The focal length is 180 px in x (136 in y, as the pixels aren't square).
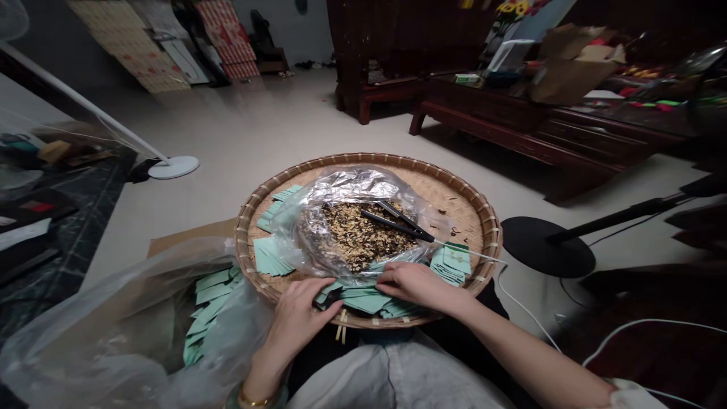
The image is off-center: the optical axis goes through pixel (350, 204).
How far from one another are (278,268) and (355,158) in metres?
0.563

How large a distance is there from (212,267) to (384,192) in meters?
0.738

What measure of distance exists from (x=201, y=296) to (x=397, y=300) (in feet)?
2.412

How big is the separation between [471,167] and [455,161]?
0.146 m

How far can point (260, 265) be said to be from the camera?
428 millimetres

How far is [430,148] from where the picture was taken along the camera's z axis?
1.727m

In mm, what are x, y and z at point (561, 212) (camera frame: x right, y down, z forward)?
(1339, 71, 1124)

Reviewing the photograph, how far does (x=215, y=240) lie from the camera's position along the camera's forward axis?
1.486ft

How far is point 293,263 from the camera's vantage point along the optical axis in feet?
1.123

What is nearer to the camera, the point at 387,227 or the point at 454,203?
the point at 387,227

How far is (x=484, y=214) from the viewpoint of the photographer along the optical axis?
480 mm

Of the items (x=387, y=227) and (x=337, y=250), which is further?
(x=387, y=227)

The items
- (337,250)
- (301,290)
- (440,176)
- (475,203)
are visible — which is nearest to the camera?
(301,290)

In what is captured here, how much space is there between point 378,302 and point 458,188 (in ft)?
1.606

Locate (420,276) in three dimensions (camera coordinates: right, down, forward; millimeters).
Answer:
(107, 148, 271)

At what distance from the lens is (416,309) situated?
30.8 centimetres

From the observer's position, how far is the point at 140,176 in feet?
4.838

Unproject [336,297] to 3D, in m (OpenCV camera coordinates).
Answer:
(-0.029, 0.239, 0.342)

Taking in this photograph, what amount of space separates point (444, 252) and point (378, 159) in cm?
49.1

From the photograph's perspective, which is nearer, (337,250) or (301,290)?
(301,290)

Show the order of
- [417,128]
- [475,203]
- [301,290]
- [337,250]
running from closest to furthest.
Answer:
1. [301,290]
2. [337,250]
3. [475,203]
4. [417,128]

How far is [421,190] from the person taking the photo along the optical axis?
0.623m

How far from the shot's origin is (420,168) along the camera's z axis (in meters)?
0.654
